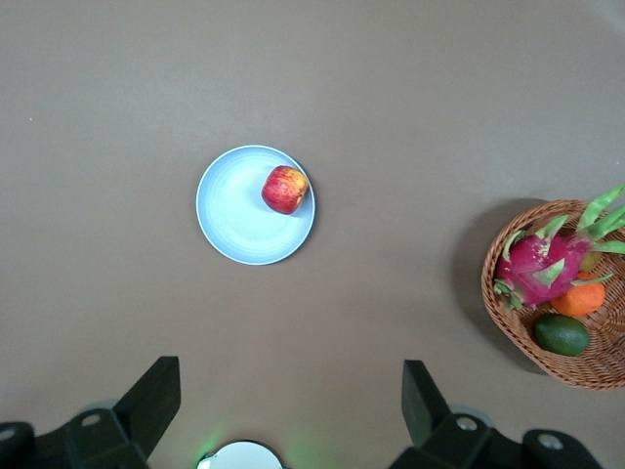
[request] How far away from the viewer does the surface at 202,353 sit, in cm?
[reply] The depth is 70.0 centimeters.
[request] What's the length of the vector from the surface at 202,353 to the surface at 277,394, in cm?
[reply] That's roughly 16.0 centimeters.
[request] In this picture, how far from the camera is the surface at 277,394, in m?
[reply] I'd estimate 0.707 meters.
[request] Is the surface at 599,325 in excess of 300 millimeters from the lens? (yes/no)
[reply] Yes.
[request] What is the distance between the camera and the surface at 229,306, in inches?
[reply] The surface at 229,306 sits about 26.9 inches away.
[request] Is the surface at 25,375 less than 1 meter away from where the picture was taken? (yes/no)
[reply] Yes.
